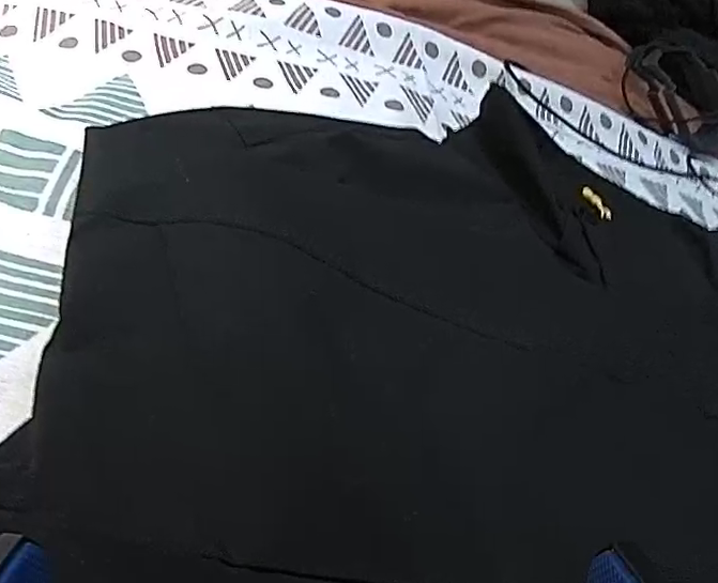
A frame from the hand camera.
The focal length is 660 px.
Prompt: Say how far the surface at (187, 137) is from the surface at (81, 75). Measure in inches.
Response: Best guess: 4.7 inches.

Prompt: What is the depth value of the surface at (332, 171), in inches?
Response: Somewhere near 12.7 inches.

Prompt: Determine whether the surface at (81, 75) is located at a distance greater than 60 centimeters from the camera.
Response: no

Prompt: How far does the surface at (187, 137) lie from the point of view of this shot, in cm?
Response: Estimated at 30.8 centimeters.

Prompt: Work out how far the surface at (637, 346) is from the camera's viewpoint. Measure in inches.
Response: 12.4 inches or so.

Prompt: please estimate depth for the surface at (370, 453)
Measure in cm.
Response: Roughly 20.7 centimeters from the viewpoint.

